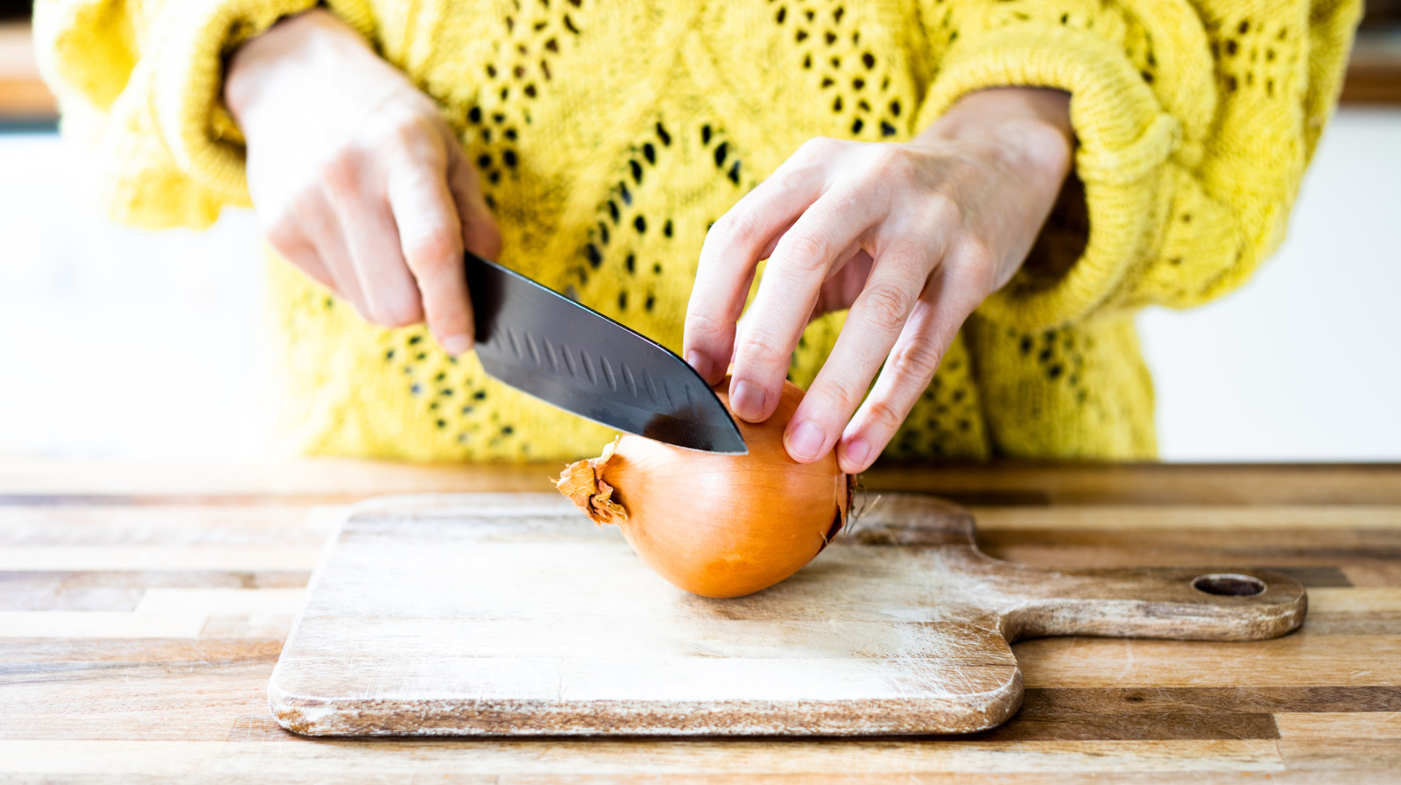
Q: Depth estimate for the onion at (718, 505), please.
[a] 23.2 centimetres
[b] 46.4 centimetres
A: b
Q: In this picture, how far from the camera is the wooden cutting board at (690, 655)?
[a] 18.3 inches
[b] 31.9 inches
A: a
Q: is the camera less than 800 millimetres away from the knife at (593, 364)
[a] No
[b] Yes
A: b
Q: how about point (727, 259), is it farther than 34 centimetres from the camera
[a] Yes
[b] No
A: a
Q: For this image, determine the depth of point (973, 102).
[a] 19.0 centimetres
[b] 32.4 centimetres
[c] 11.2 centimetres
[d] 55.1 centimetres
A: d
